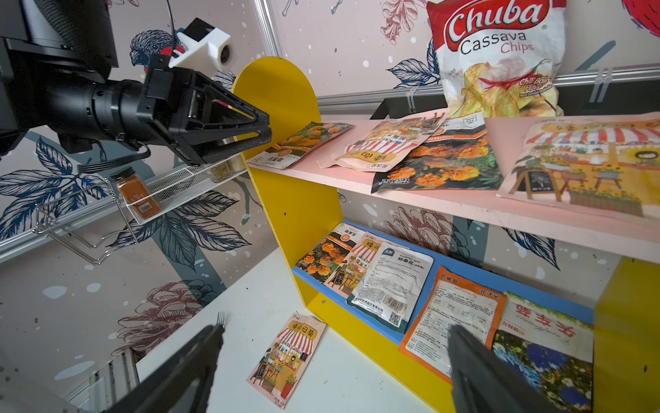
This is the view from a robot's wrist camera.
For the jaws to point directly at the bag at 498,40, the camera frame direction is up.
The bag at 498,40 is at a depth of 0.331m.
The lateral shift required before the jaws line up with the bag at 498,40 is 0.237m right.
